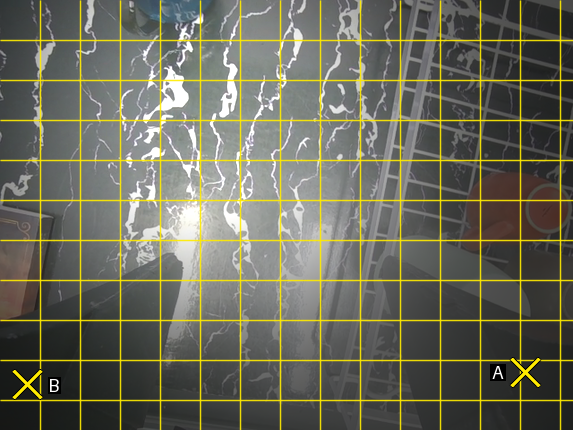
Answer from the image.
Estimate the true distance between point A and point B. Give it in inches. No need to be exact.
4 inches
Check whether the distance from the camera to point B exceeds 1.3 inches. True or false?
true
